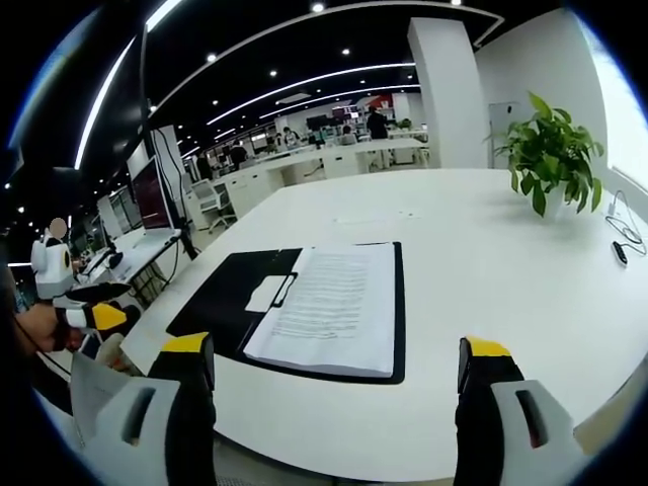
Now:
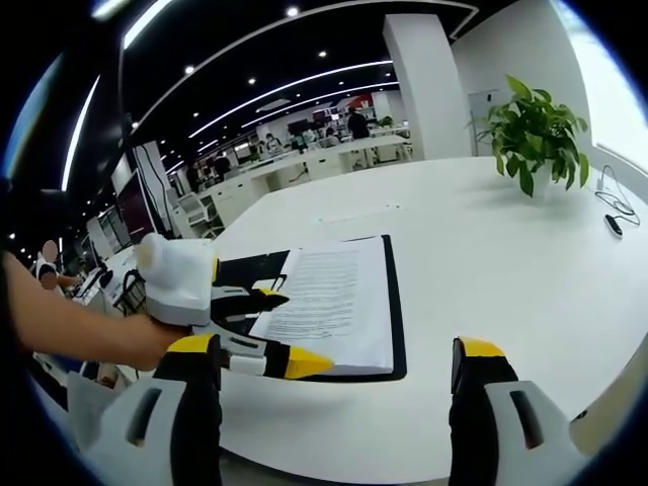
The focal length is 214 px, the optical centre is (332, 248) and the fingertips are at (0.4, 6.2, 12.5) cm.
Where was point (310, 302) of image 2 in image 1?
[318, 302]
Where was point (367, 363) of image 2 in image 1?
[368, 366]
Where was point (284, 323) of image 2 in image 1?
[291, 321]
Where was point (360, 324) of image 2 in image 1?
[366, 328]
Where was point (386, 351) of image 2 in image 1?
[387, 356]
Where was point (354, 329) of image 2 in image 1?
[360, 332]
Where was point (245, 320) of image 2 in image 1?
[254, 314]
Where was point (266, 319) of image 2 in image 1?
[275, 315]
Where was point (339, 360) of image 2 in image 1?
[342, 361]
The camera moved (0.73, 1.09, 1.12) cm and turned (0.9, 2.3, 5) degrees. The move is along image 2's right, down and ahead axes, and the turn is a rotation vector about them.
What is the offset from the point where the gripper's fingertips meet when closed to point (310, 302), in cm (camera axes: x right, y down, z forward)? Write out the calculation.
In image 1: (318, 302)
Lens distortion: small
Corrected for the turn = (318, 302) rotated by (-0.9, -2.3, -5) degrees = (314, 307)
Parallax in y = 307 - 302 = 5 px, too small to triangulate
Depth by eye ≈ 33.2 cm
Right of the camera ≈ -3.5 cm
Down from the camera ≈ 8.5 cm
Offset = (right, down, depth) - fingertips = (-3.5, 8.5, 33.2) - (0.4, 6.2, 12.5) = (-3.9, 2.3, 20.7) cm
If I closed now, would that point be between the fingertips? no
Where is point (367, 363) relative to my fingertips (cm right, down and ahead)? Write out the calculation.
In image 1: (368, 366)
Lens distortion: too large to triangulate
Depth by eye ≈ 21.5 cm
Right of the camera ≈ 3.9 cm
Down from the camera ≈ 13.0 cm
Offset = (right, down, depth) - fingertips = (3.9, 13.0, 21.5) - (0.4, 6.2, 12.5) = (3.5, 6.8, 9.0) cm
If I closed now, would that point be between the fingertips? no
